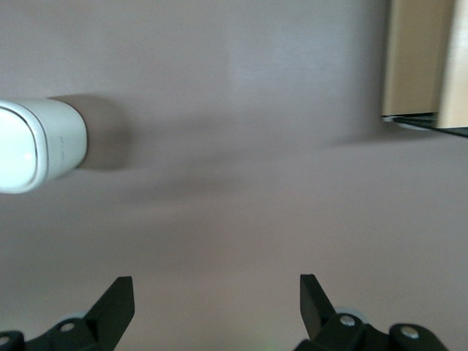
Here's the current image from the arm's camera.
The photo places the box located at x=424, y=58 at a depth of 14 in.
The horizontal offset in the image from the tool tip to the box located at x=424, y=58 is 10 in to the right.
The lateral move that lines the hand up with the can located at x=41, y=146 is 10 in to the left.
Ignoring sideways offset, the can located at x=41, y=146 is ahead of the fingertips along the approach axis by 10 in.
